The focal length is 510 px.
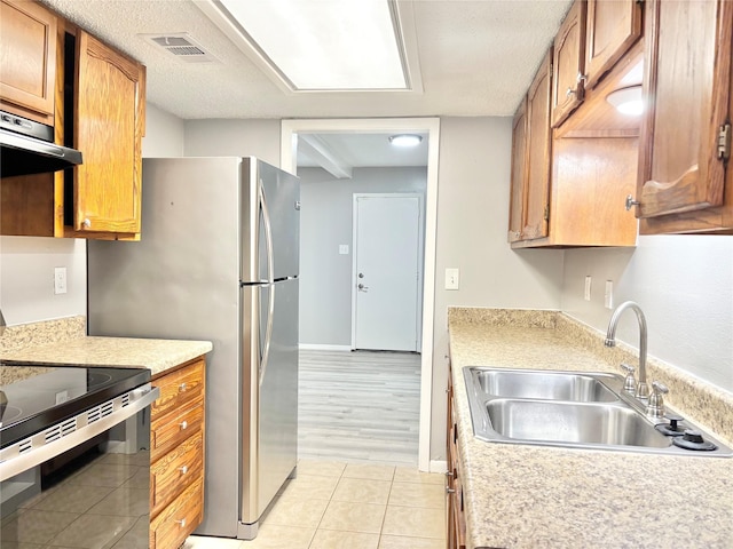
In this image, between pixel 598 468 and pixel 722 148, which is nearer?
pixel 722 148

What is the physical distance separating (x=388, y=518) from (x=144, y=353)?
143 cm

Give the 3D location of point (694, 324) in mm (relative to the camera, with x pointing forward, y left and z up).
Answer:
(1390, -900, -137)

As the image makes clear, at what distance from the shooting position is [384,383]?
4.98 metres

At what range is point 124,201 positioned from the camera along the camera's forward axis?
2094 millimetres

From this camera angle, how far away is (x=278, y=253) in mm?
2527

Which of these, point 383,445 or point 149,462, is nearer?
point 149,462

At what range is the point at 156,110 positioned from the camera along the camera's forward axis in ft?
9.66

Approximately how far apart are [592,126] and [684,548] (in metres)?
1.32

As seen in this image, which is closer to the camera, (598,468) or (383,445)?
(598,468)

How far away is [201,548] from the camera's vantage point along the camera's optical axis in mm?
2244

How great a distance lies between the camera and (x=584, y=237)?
6.02 feet

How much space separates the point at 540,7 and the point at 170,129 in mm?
2290

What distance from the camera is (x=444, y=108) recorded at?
2850 millimetres

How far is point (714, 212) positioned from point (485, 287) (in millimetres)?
2345

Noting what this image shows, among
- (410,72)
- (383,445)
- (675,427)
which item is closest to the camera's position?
(675,427)

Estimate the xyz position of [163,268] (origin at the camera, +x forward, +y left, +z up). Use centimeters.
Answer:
(229, 92, 3)

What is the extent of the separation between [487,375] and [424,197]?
467cm

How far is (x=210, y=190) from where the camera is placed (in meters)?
2.24

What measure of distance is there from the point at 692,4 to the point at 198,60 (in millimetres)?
1904

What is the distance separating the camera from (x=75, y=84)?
183 cm

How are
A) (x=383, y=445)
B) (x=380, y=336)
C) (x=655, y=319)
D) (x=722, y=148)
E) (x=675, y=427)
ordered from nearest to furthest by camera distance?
(x=722, y=148) → (x=675, y=427) → (x=655, y=319) → (x=383, y=445) → (x=380, y=336)

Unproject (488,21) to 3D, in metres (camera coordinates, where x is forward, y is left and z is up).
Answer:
(1.76, -0.42, 0.88)
